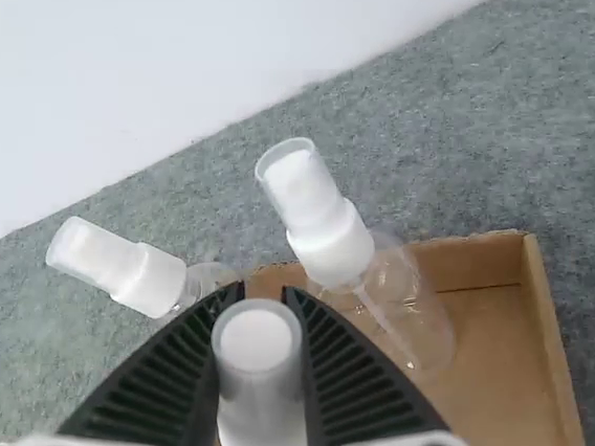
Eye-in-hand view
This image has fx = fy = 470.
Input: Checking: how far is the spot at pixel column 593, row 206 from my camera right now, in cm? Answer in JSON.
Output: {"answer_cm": 31.4}
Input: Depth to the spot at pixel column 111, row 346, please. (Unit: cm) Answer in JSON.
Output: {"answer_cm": 44.7}
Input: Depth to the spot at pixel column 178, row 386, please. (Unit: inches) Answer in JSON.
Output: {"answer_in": 3.8}
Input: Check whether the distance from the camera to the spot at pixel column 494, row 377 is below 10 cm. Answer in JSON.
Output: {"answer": false}
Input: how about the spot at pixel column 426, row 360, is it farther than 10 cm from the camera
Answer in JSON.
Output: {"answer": true}
